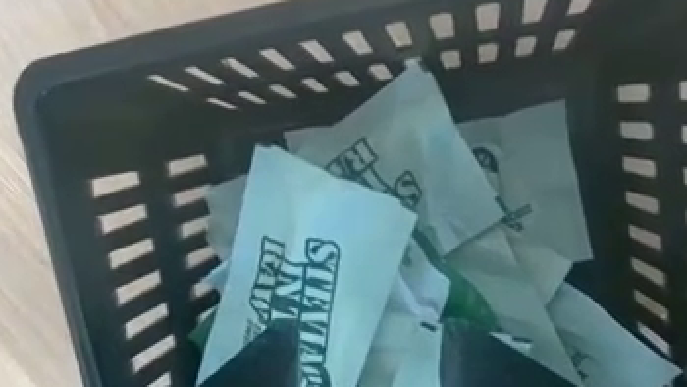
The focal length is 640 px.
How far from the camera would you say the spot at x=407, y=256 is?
About 116 millimetres.

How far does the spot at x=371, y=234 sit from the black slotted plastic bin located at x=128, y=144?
About 50 millimetres.

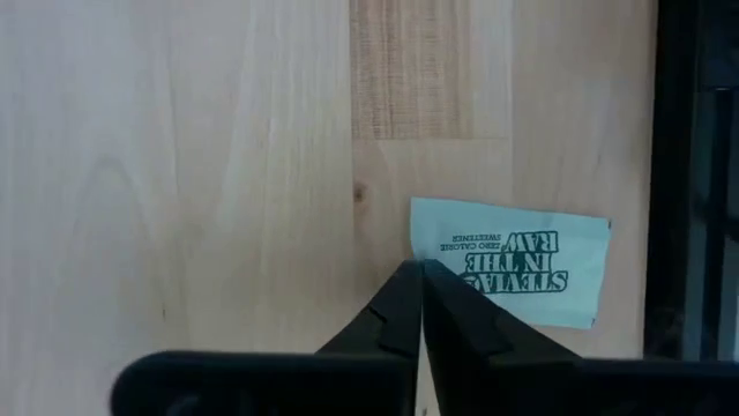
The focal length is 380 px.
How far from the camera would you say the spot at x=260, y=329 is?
About 100 millimetres.

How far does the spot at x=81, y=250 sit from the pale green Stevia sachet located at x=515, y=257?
About 113 millimetres.

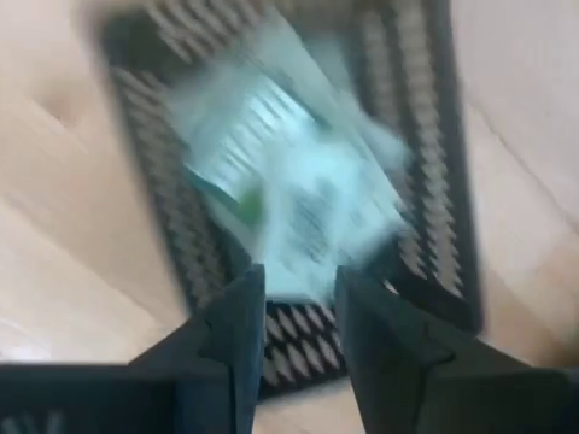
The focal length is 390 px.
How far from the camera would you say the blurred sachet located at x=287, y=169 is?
About 147 millimetres.

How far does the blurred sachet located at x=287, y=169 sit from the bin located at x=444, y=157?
About 58 millimetres.

